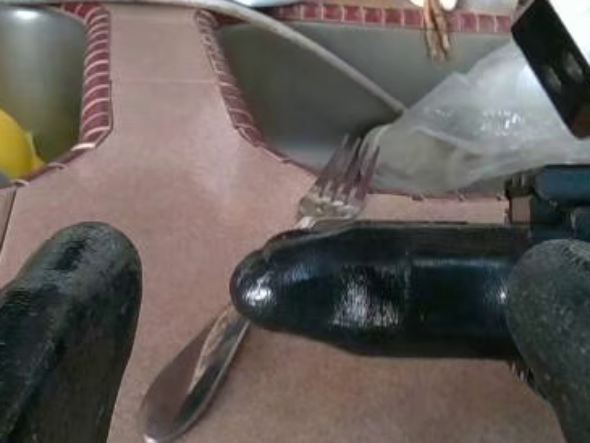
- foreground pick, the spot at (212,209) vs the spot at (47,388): The spot at (47,388).
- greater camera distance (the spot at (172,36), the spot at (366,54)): The spot at (366,54).
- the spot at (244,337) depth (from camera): 8 inches.
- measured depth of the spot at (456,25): 24 inches.
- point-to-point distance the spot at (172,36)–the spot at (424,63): 11 inches.
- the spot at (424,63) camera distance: 24 inches.
